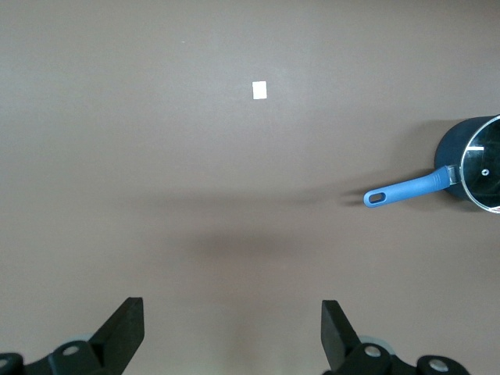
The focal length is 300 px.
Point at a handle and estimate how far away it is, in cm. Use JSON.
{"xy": [408, 191], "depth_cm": 51.5}
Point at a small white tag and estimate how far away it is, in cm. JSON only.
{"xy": [259, 90], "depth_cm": 55.4}
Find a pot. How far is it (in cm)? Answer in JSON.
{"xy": [473, 160], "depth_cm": 54.7}
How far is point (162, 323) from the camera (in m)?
0.637
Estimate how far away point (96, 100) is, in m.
0.553
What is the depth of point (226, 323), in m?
0.639
